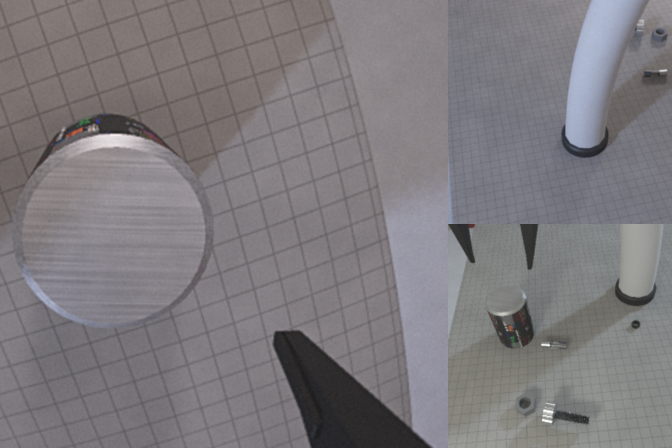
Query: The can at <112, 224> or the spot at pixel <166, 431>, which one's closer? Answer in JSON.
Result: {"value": "can at <112, 224>"}
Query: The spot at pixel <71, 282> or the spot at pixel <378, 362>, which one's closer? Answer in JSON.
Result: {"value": "spot at pixel <71, 282>"}
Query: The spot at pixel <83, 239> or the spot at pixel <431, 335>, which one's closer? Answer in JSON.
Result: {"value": "spot at pixel <83, 239>"}
